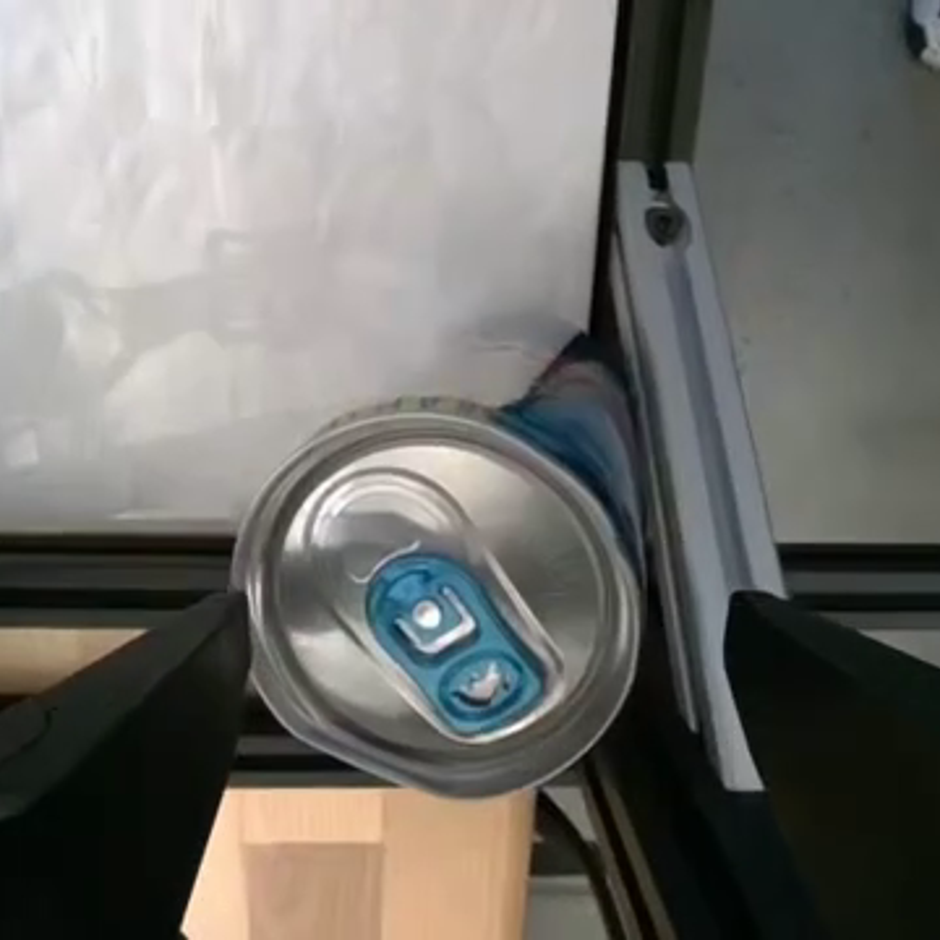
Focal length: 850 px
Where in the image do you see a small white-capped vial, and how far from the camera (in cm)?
Small white-capped vial not visible
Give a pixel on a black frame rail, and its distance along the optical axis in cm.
(x=667, y=79), 21.0 cm
